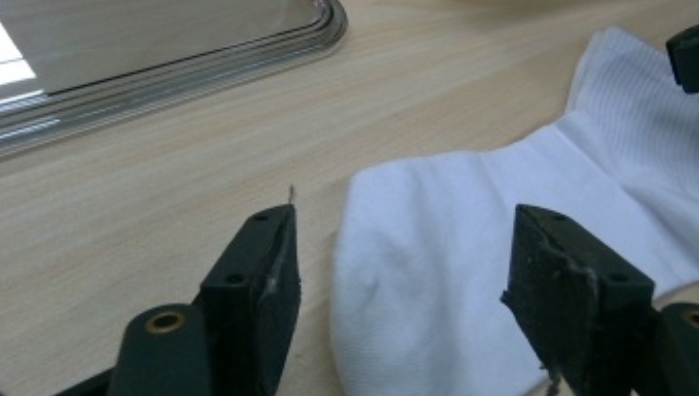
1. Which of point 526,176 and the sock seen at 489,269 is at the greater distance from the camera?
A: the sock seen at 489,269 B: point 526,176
B
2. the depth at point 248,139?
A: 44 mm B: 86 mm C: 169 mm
C
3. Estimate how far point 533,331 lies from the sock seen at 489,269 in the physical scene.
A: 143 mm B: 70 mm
B
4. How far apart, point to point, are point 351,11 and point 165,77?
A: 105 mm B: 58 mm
A
